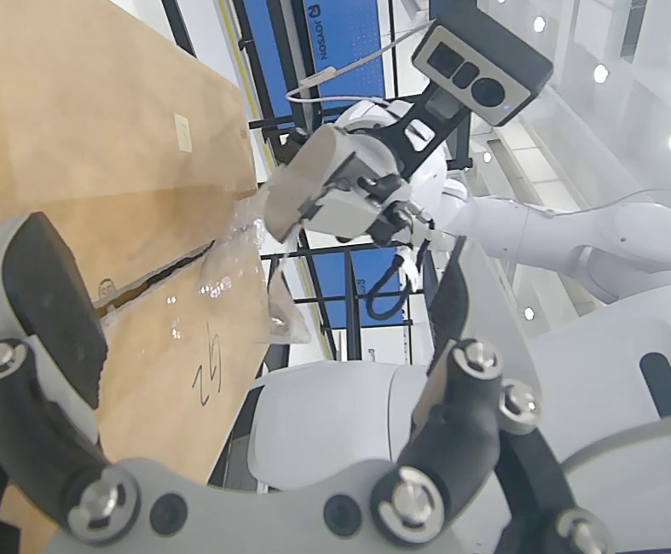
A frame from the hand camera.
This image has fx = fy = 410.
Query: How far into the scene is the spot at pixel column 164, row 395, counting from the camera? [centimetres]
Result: Its depth is about 18.3 cm.
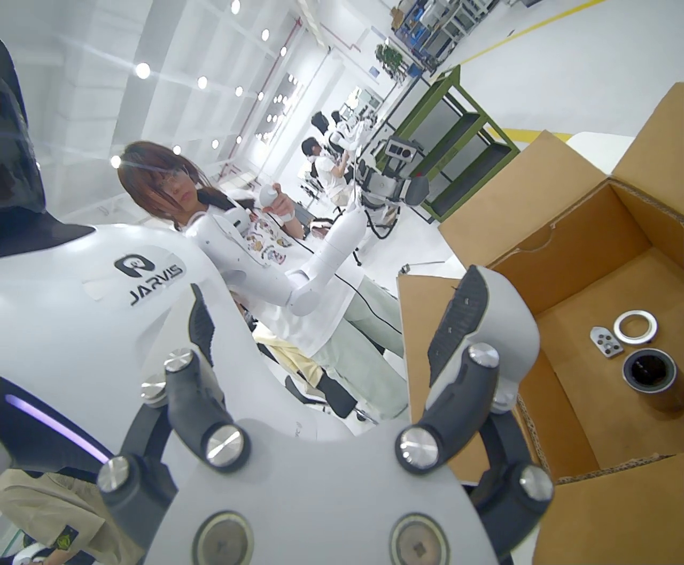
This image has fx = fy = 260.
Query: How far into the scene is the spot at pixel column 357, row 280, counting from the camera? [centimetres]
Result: Its depth is about 93.0 cm.
